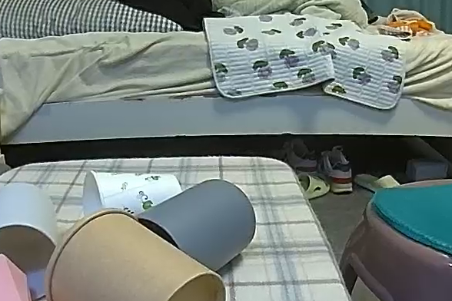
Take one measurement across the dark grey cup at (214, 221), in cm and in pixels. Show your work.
Real size ≈ 7.4 cm
Endpoints: (175, 195), (248, 244)
Size in pixels = √((248 - 175)² + (244 - 195)²) = 88 px
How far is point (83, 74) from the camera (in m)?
1.526
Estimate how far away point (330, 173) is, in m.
1.714
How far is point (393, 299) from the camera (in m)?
0.533
